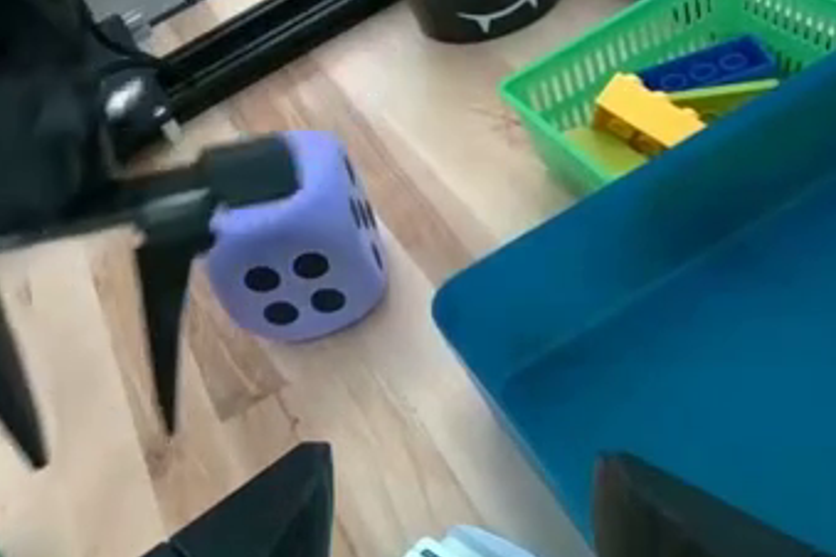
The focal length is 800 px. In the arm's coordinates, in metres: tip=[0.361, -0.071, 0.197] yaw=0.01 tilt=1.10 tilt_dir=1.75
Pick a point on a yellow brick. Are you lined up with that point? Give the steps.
Yellow brick: at (649, 117)
Spot straight below the gripper: below the picture
Gap right in the picture ≈ 0.071 m
Gap up in the picture ≈ 0.274 m
Picture right, in the arm's axes = (cos(yaw), sin(yaw)) = (cos(0.01), sin(0.01)) = (1.000, 0.010)
Picture up, in the arm's axes = (-sin(yaw), cos(yaw)) = (-0.010, 1.000)
Move = gap right × picture right + gap up × picture up = 0.071 × (1.000, 0.010) + 0.274 × (-0.010, 1.000) = (0.068, 0.275) m
Target = tip + move = (0.361, -0.071) + (0.068, 0.275) = (0.429, 0.204) m
Distance to move = √(0.068² + 0.275²) = 0.283 m
Lined up (within 0.02 m)? 0.283 ≥ 0.02, so no
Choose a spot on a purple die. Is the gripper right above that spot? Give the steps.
Purple die: at (294, 267)
Spot straight below the gripper: below the picture
Gap right in the picture ≈ -0.106 m
Gap up in the picture ≈ 0.222 m
Picture right, in the arm's axes = (cos(yaw), sin(yaw)) = (cos(0.01), sin(0.01)) = (1.000, 0.010)
Picture up, in the arm's axes = (-sin(yaw), cos(yaw)) = (-0.010, 1.000)
Move = gap right × picture right + gap up × picture up = -0.106 × (1.000, 0.010) + 0.222 × (-0.010, 1.000) = (-0.108, 0.221) m
Target = tip + move = (0.361, -0.071) + (-0.108, 0.221) = (0.253, 0.150) m
Distance to move = √((-0.108)² + 0.221²) = 0.246 m
Lined up (within 0.02 m)? 0.246 ≥ 0.02, so no
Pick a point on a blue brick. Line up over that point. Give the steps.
Blue brick: at (701, 65)
Spot straight below the gripper: below the picture
Gap right in the picture ≈ 0.109 m
Gap up in the picture ≈ 0.333 m
Picture right, in the arm's axes = (cos(yaw), sin(yaw)) = (cos(0.01), sin(0.01)) = (1.000, 0.010)
Picture up, in the arm's axes = (-sin(yaw), cos(yaw)) = (-0.010, 1.000)
Move = gap right × picture right + gap up × picture up = 0.109 × (1.000, 0.010) + 0.333 × (-0.010, 1.000) = (0.106, 0.334) m
Target = tip + move = (0.361, -0.071) + (0.106, 0.334) = (0.467, 0.263) m
Distance to move = √(0.106² + 0.334²) = 0.350 m
Lined up before moving (within 0.02 m)? 0.350 ≥ 0.02, so no
